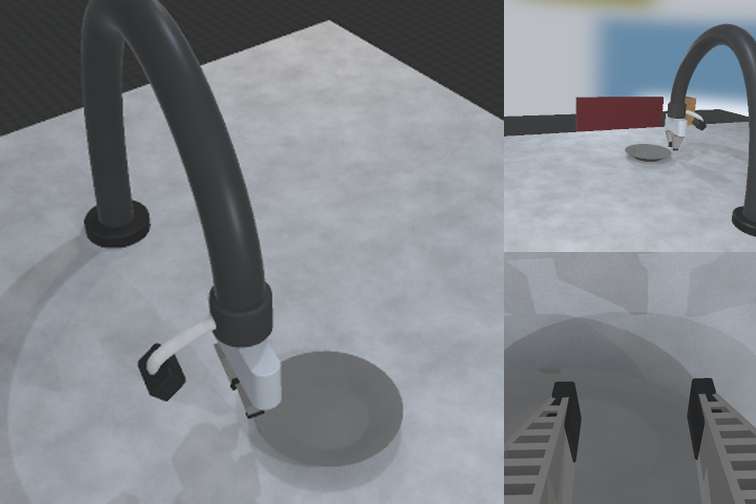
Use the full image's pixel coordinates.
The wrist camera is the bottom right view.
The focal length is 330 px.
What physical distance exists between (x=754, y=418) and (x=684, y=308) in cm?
8.2

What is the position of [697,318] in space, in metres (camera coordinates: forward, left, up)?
(0.133, -0.027, 0.024)

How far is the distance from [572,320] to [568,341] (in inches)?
0.42

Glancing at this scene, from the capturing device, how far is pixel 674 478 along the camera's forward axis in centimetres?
19.9

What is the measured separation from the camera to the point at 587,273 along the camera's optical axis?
4.69 inches

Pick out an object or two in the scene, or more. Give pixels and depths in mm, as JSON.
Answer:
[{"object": "plate", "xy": [613, 441], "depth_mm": 181}]

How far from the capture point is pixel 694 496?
19.8cm

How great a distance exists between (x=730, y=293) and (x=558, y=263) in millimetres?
65

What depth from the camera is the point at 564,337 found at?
13.8 centimetres

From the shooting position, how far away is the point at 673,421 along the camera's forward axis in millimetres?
159

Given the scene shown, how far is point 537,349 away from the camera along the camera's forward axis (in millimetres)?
142

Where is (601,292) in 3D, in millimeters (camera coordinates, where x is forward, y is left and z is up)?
(124, 11, 33)

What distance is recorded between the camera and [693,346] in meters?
0.14

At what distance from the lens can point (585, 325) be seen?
13.4 cm
